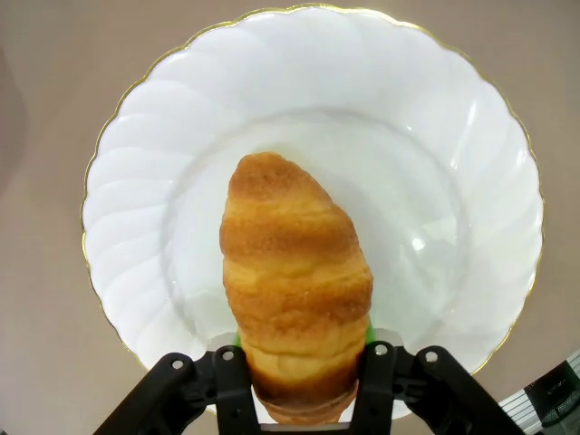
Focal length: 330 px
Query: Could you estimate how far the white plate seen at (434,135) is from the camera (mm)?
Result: 114
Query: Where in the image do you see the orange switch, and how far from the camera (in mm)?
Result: orange switch not visible
